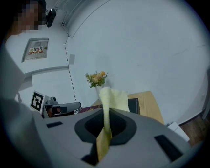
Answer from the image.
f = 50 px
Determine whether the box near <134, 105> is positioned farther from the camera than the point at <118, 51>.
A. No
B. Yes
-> A.
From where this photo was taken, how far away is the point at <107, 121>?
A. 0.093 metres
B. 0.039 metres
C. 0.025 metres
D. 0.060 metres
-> A.
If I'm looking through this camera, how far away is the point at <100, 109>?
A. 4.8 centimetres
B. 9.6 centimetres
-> B.
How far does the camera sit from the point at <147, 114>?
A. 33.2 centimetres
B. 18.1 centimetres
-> B.
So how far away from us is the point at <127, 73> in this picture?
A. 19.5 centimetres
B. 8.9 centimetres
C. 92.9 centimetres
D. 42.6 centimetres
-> D.
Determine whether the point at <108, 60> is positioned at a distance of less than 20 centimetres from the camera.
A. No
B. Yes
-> A.
